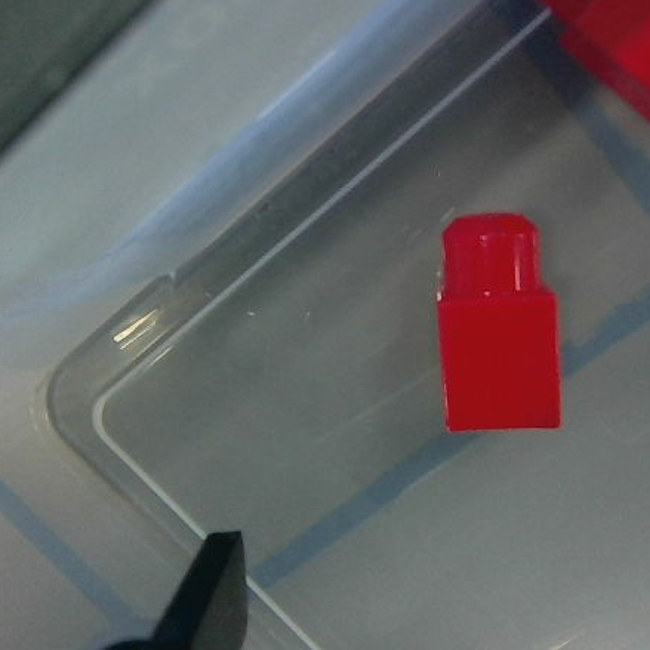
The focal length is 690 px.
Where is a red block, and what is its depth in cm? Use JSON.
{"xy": [496, 305], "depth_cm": 17.8}
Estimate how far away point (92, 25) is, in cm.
9.3
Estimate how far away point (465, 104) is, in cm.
20.1
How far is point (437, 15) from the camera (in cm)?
18.0
